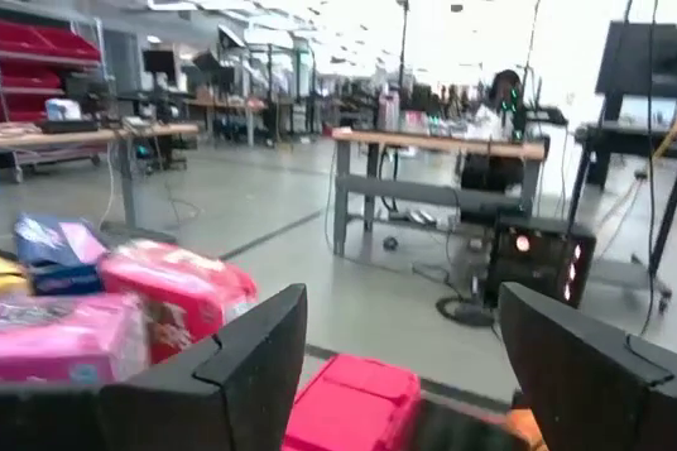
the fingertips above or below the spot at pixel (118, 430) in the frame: Above.
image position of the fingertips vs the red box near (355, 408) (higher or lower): Higher.
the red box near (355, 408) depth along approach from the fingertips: 3 cm.
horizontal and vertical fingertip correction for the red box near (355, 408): Left 1 cm, down 7 cm.
